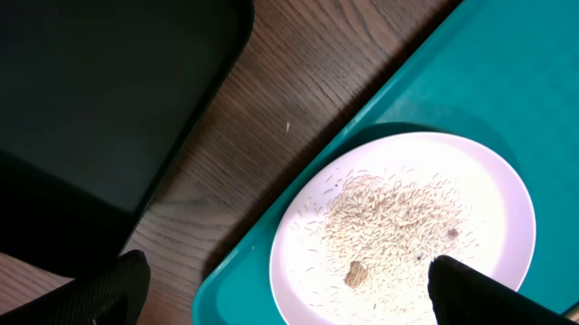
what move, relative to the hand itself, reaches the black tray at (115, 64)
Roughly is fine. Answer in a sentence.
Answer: Move the gripper 10 cm to the left, 5 cm up and 11 cm forward.
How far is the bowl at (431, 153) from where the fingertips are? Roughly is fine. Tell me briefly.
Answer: 14 cm in a straight line.
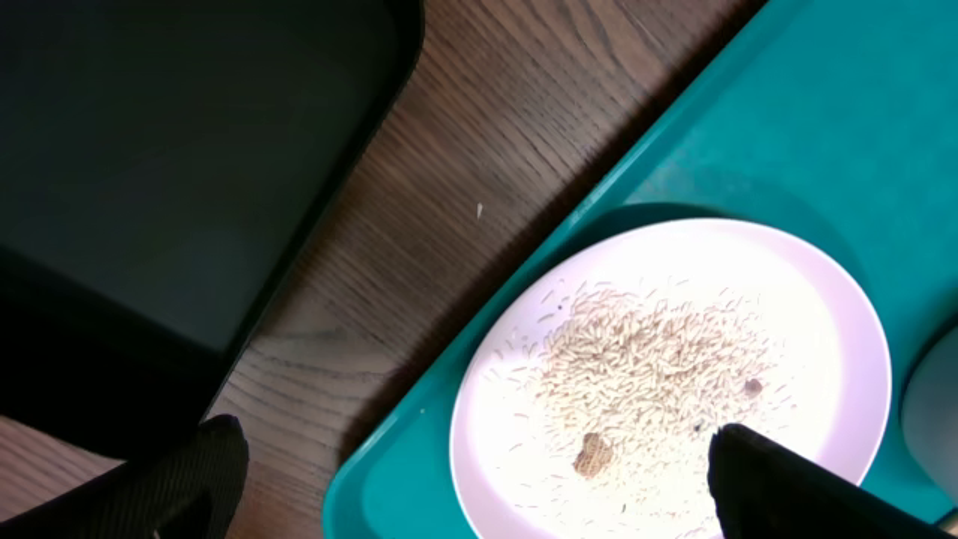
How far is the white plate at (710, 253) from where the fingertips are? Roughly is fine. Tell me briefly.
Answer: 14 cm in a straight line.
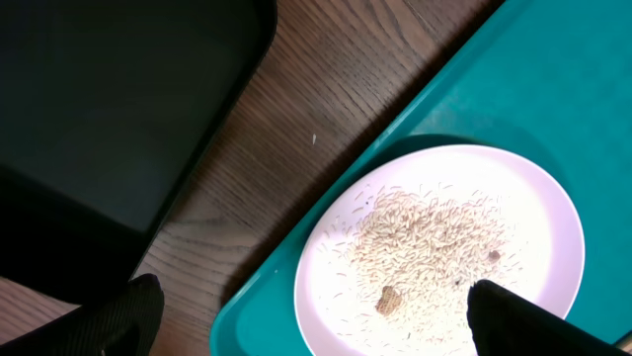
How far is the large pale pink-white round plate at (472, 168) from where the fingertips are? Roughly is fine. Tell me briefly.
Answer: 14 cm in a straight line.
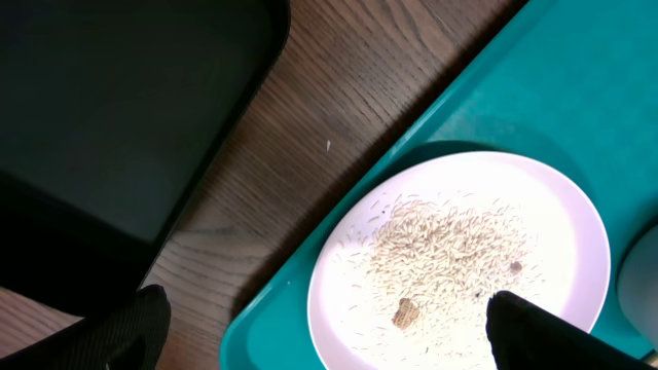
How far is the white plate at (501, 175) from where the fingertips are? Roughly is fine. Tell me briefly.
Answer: 15 cm in a straight line.
